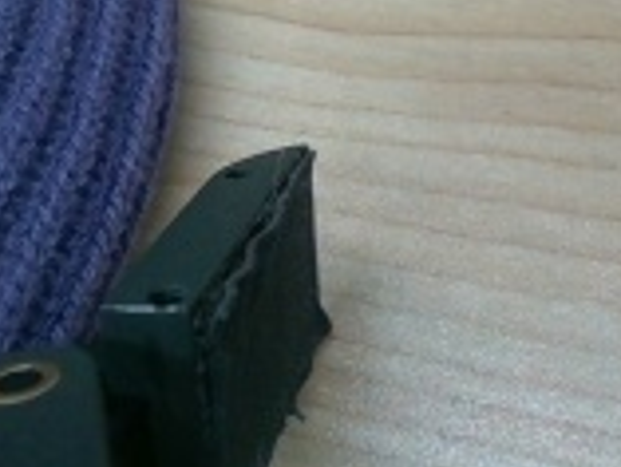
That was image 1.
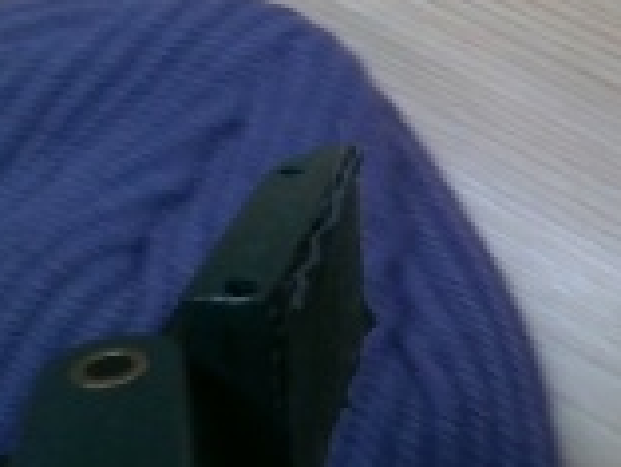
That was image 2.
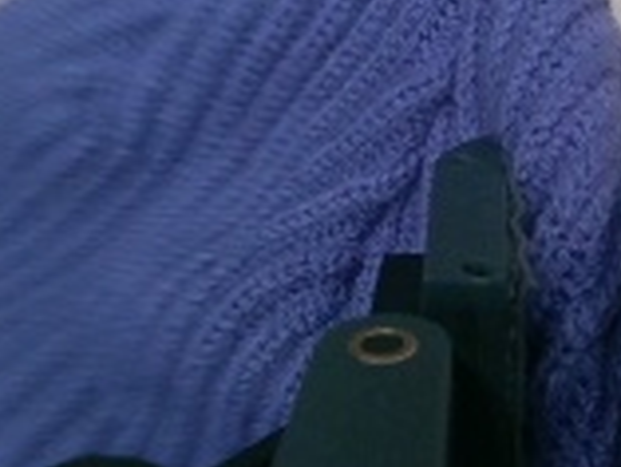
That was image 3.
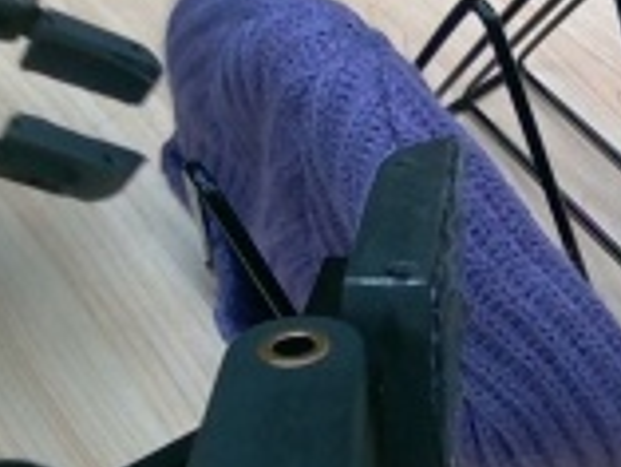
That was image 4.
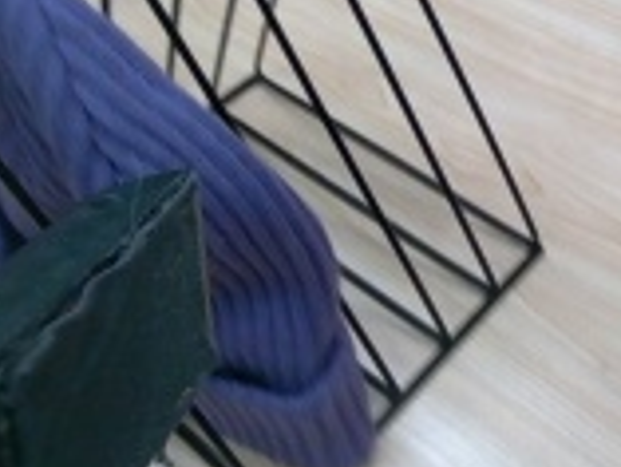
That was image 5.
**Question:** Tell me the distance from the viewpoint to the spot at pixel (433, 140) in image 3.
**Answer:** About 127 millimetres

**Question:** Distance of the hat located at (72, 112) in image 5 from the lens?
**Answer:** About 238 millimetres

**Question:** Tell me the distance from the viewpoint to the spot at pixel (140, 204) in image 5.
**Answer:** About 87 millimetres

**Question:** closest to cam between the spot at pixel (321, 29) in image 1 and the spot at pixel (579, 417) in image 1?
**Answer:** The spot at pixel (579, 417) in image 1

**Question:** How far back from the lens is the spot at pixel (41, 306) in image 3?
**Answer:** About 152 millimetres

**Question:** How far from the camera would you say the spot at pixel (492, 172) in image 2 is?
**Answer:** About 170 millimetres

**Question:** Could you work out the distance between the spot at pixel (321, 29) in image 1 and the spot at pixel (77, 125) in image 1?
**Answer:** About 37 millimetres

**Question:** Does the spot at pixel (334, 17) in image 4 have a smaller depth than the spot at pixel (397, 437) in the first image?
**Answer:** No

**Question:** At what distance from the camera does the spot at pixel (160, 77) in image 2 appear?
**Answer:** About 183 millimetres

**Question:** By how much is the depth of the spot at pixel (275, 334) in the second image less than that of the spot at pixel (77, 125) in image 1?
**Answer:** 45 millimetres

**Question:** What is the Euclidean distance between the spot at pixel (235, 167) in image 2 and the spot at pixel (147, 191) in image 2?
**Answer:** About 17 millimetres

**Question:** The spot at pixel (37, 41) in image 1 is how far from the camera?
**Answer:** About 122 millimetres

